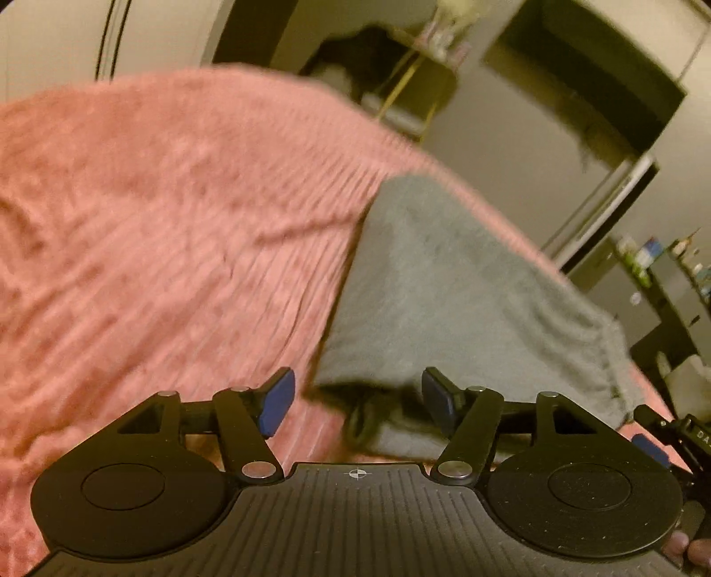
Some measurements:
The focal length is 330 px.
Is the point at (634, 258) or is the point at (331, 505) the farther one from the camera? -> the point at (634, 258)
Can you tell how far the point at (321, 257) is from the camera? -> 1.0 ft
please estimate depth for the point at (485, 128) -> 5.4 ft
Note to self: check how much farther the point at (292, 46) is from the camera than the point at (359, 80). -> 1.4 ft
